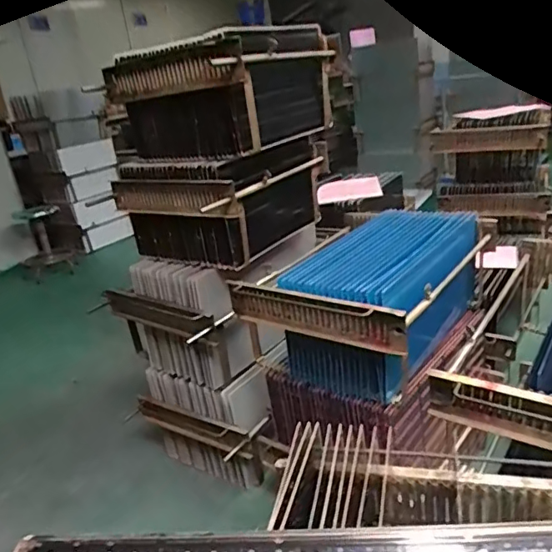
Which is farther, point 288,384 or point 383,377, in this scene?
point 288,384

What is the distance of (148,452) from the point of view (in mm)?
1571

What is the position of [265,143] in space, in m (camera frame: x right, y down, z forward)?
(-0.024, -0.300, 1.190)

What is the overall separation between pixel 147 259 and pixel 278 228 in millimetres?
354

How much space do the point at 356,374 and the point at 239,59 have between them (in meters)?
0.67

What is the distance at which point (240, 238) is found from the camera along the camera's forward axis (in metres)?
1.22

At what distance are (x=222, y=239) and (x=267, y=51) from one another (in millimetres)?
419

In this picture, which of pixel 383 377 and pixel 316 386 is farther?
pixel 316 386

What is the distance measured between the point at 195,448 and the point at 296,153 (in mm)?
871

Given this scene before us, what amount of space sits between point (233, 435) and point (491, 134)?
1.49m

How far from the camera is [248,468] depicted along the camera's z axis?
4.501 ft

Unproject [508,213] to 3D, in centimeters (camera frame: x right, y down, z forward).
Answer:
(89.4, -23.9, 202.0)

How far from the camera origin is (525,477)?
605 mm

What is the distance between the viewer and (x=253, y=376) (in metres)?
1.36

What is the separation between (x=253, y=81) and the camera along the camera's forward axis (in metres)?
1.10

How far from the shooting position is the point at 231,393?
133.4 centimetres

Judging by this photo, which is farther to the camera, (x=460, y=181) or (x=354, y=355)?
(x=460, y=181)

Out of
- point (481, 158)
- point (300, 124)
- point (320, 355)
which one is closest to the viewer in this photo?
point (320, 355)

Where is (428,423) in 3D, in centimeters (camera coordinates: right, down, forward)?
(32.6, 31.6, 112.6)

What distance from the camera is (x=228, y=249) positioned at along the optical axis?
1.23m

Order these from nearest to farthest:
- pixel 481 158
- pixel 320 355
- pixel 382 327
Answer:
1. pixel 382 327
2. pixel 320 355
3. pixel 481 158

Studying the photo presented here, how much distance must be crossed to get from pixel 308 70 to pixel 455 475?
97.6cm

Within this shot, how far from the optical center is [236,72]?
1.05 meters
